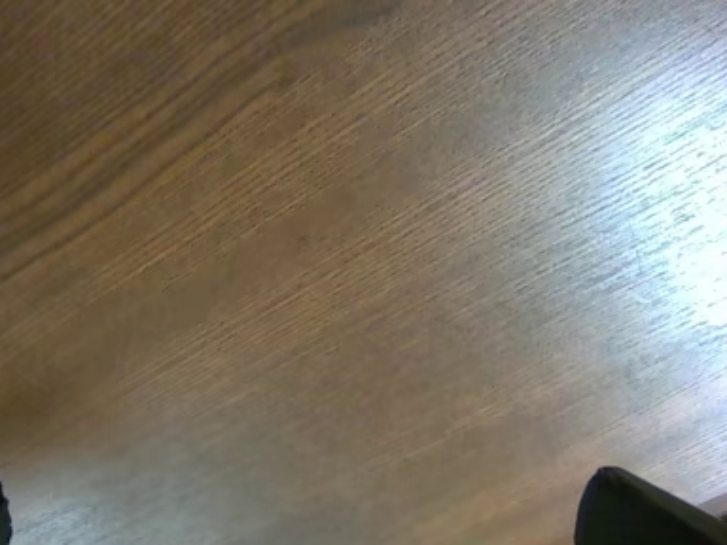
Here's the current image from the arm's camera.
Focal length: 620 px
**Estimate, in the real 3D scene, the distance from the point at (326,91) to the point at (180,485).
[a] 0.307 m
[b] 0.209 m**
b

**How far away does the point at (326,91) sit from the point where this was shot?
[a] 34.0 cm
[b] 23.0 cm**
b

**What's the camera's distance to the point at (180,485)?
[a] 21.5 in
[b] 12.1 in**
b

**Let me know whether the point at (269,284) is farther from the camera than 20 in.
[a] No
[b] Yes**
a

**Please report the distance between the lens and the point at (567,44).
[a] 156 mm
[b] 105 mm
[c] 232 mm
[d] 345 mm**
c

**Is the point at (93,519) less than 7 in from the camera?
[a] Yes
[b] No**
b

